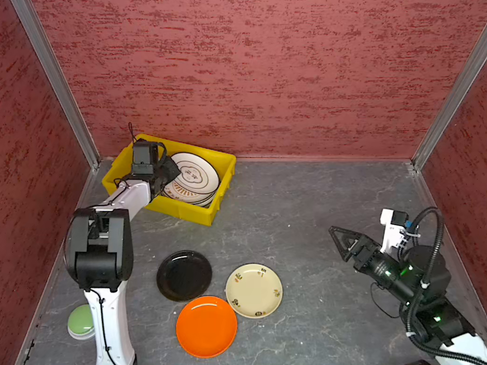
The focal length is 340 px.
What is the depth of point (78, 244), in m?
0.58
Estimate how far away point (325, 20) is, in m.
0.89
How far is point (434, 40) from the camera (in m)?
0.94
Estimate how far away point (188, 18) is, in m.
0.89
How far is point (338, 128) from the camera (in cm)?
117.7
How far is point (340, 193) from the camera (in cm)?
116.0
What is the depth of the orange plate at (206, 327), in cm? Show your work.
Opposite edges: (184, 305), (228, 349)
Actual span: about 15.6 cm
Span in pixels = sqrt((228 - 184)^2 + (349 - 305)^2) = 62 px
Distance = focal length * actual span / span in pixels = 340 * 15.6 / 62 = 85.5 cm
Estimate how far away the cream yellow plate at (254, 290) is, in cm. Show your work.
Opposite edges: (254, 262), (254, 319)
Actual span: about 15.3 cm
Span in pixels = 319 - 262 = 57 px
Distance = focal length * actual span / span in pixels = 340 * 15.3 / 57 = 91.3 cm
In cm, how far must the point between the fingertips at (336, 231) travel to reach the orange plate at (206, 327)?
40.1
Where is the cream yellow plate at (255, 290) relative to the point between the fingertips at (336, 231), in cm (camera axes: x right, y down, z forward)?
-17.4, 17.9, 16.4
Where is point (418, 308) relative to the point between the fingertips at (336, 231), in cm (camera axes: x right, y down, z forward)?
9.1, 11.0, -17.3
